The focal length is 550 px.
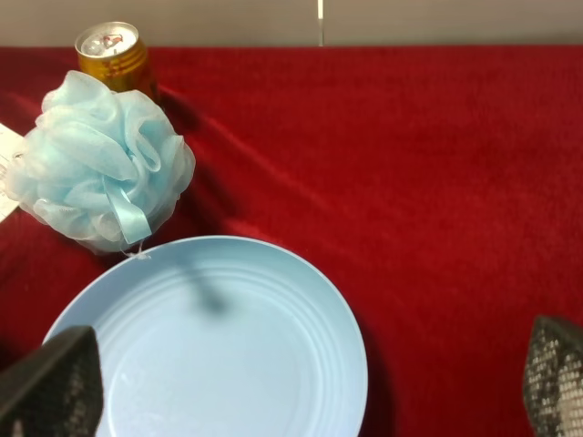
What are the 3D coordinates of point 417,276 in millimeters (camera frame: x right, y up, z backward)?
(98, -45, -438)

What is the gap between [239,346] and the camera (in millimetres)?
402

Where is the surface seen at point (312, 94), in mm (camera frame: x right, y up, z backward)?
(21, 133, -593)

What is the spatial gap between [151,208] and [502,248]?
28.0 cm

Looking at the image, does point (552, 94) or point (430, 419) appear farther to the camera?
point (552, 94)

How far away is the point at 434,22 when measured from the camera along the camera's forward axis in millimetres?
642

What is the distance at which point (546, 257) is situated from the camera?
1.455 feet

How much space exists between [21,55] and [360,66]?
39.8 cm

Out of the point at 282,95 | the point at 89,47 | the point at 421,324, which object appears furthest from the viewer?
the point at 282,95

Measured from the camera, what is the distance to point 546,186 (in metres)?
0.49

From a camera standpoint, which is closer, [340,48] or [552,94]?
[552,94]

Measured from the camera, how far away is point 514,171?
1.659 ft

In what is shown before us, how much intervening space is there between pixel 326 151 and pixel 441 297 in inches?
7.28

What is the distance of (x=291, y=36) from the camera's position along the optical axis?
0.67 m

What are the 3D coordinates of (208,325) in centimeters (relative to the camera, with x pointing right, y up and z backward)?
(-6.4, -8.0, -41.4)

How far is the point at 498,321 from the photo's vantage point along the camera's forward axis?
409 mm

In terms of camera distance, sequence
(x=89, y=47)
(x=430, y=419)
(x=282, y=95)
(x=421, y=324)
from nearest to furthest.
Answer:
1. (x=430, y=419)
2. (x=421, y=324)
3. (x=89, y=47)
4. (x=282, y=95)

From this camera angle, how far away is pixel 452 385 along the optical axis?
37.9 cm

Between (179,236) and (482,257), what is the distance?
0.25 metres

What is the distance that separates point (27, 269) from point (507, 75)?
0.51m

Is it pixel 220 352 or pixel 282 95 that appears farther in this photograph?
pixel 282 95

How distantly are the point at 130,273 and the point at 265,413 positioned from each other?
0.15 m

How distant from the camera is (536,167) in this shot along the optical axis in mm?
508
